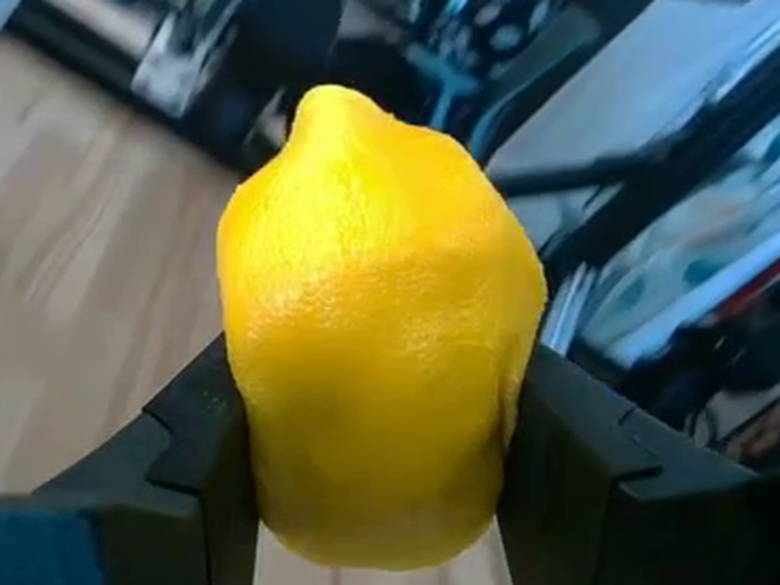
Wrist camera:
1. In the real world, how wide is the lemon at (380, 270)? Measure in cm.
About 3.8cm across.
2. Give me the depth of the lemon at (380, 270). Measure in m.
I'd say 0.075m.
